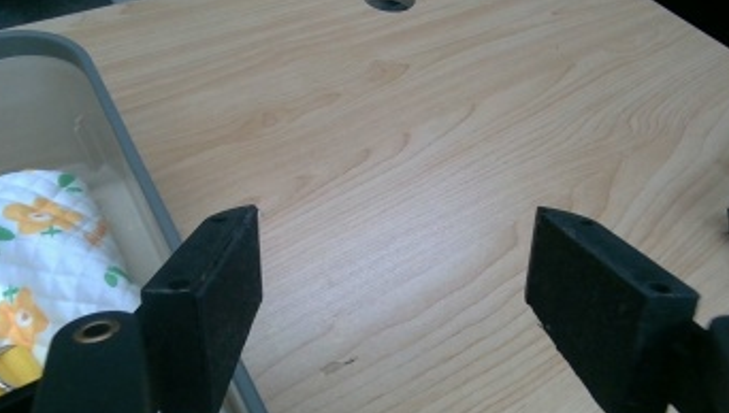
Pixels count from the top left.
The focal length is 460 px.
[INFO] sensor-to-point (668, 184) distance: 32.9 cm.
[INFO] point (553, 171) distance to camera: 32.3 cm.
[INFO] closest between point (171, 277) and point (493, 64): Point (171, 277).
[INFO] distance between point (171, 277) and point (553, 171): 30.0 cm.
[INFO] farther from lens, point (96, 92) or point (314, 339): Point (314, 339).
[INFO] est. distance point (668, 184) to point (96, 92): 35.7 cm.
[INFO] depth to point (695, 101): 38.7 cm.
